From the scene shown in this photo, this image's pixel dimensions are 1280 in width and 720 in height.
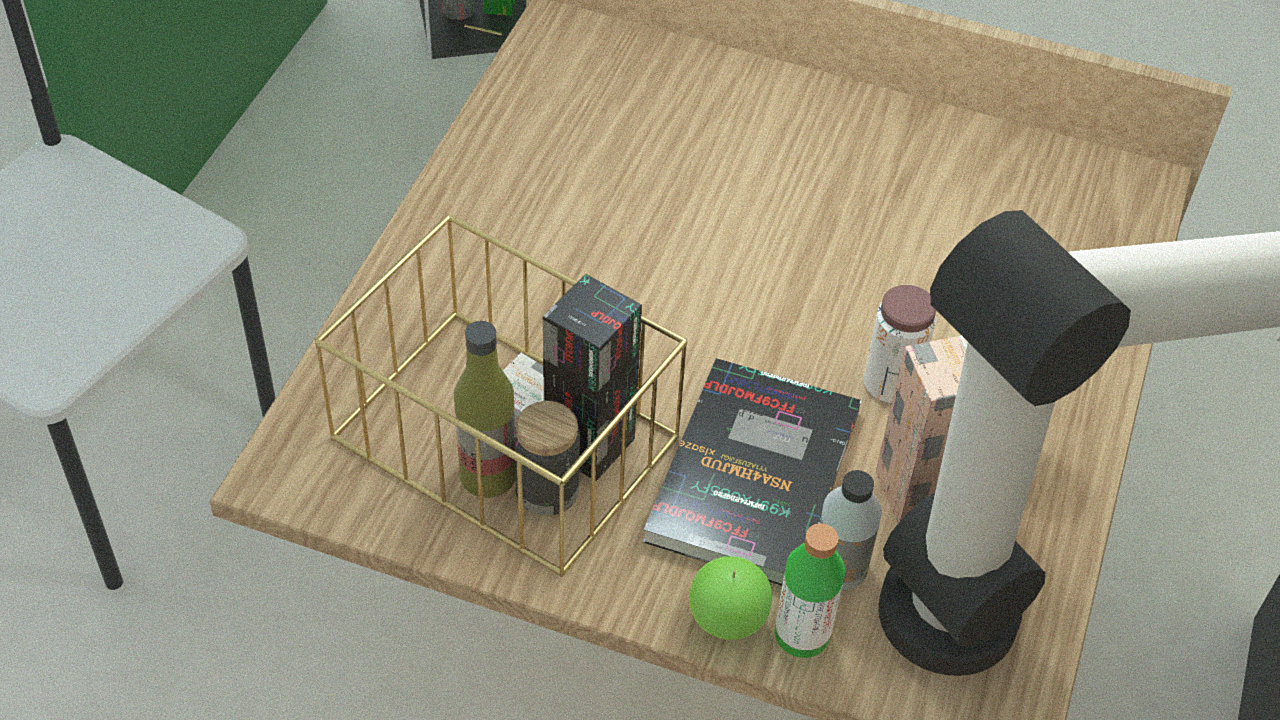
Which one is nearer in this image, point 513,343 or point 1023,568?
point 1023,568

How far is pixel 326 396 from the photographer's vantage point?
1824 mm

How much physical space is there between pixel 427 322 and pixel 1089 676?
4.347 ft

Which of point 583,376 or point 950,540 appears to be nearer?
point 950,540

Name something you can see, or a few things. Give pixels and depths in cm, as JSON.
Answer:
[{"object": "book", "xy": [752, 468], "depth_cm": 184.8}]

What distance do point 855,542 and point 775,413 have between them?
0.225 metres

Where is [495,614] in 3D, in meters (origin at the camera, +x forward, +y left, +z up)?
(2.786, 0.229, -0.403)

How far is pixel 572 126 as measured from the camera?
220.8 cm

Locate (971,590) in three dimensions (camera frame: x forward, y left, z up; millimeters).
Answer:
(1632, -307, -214)

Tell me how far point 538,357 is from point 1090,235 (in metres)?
0.691

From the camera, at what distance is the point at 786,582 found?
1664mm

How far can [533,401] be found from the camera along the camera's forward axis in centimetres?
189.9

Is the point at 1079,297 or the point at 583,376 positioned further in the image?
the point at 583,376

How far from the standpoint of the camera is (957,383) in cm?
169.1

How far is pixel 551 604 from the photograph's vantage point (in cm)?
176.2

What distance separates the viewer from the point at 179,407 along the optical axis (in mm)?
3027

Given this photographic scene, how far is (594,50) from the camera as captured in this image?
2302mm

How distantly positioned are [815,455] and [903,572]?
21.0 centimetres
